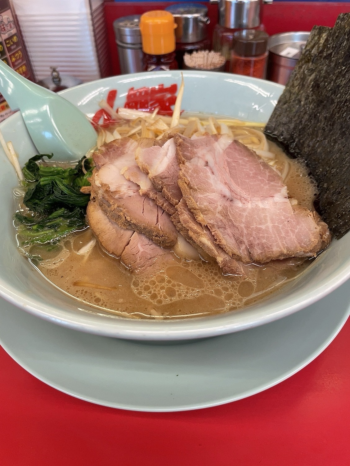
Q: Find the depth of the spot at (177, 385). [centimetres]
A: 34.7 cm
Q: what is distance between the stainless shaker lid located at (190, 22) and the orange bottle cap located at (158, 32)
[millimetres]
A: 68 mm
